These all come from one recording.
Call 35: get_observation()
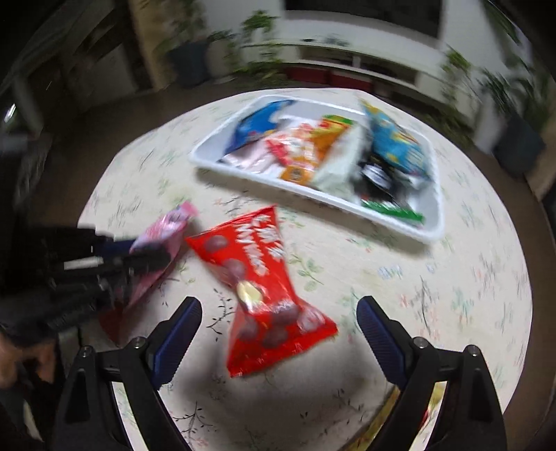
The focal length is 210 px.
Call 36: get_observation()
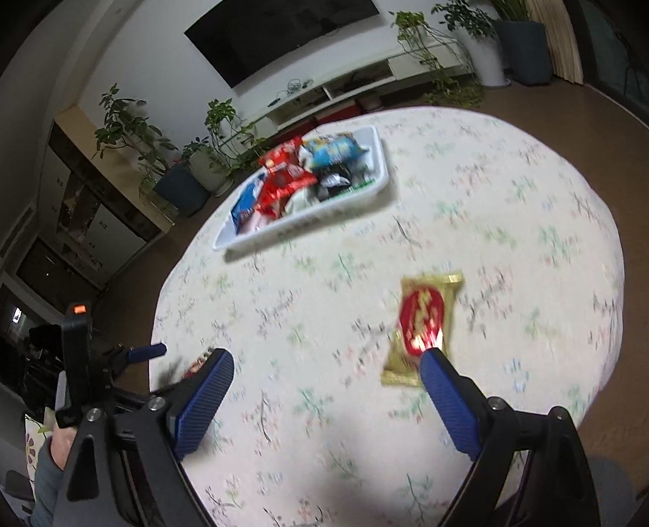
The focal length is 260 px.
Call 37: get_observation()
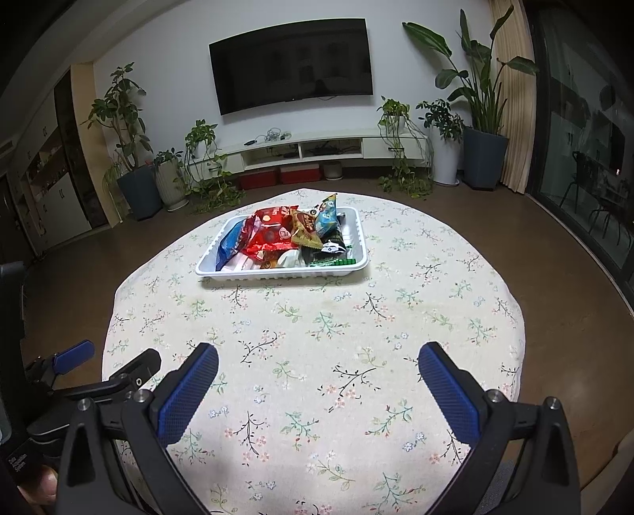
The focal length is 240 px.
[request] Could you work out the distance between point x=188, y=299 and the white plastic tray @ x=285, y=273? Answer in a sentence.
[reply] Going straight from point x=188, y=299 to the white plastic tray @ x=285, y=273 covers 0.171 meters.
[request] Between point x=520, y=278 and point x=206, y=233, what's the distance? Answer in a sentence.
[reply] The actual distance between point x=520, y=278 and point x=206, y=233 is close to 1.437 meters.
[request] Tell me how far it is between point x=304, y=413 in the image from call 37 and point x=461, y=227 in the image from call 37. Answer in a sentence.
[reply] The vector from point x=304, y=413 in the image from call 37 to point x=461, y=227 in the image from call 37 has a length of 1.560 meters.
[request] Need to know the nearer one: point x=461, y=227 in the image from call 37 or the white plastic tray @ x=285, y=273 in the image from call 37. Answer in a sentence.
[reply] When point x=461, y=227 in the image from call 37 and the white plastic tray @ x=285, y=273 in the image from call 37 are compared by distance to the camera, the closer is the white plastic tray @ x=285, y=273 in the image from call 37.
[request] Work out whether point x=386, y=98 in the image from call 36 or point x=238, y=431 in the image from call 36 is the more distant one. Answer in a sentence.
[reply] Between point x=386, y=98 in the image from call 36 and point x=238, y=431 in the image from call 36, the greater distance from the camera belongs to point x=386, y=98 in the image from call 36.
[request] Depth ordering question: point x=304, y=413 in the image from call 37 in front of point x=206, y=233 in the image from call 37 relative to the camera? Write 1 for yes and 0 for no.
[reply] 1
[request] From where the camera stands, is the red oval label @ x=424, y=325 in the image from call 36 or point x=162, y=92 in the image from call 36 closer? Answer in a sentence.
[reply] For the red oval label @ x=424, y=325 in the image from call 36 versus point x=162, y=92 in the image from call 36, closer to the camera is the red oval label @ x=424, y=325 in the image from call 36.
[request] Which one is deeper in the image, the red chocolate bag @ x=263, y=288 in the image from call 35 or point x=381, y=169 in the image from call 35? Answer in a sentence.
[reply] Measured from the camera, the farther of point x=381, y=169 in the image from call 35 and the red chocolate bag @ x=263, y=288 in the image from call 35 is point x=381, y=169 in the image from call 35.
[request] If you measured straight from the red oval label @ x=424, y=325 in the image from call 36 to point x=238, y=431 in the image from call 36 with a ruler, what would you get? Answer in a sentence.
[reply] In the real scene, the red oval label @ x=424, y=325 in the image from call 36 and point x=238, y=431 in the image from call 36 are separated by 0.186 meters, point to point.
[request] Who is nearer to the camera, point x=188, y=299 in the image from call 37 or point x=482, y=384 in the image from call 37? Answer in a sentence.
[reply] Comparing point x=188, y=299 in the image from call 37 and point x=482, y=384 in the image from call 37, the smaller distance from the camera belongs to point x=482, y=384 in the image from call 37.
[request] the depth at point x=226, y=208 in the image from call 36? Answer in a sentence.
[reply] The photo places point x=226, y=208 in the image from call 36 at a depth of 0.541 meters.
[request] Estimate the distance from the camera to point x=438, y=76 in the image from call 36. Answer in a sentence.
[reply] The camera is separated from point x=438, y=76 in the image from call 36 by 1.272 meters.
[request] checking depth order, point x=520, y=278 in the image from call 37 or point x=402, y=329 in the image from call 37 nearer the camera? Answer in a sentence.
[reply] Of point x=520, y=278 in the image from call 37 and point x=402, y=329 in the image from call 37, the camera is closer to point x=402, y=329 in the image from call 37.
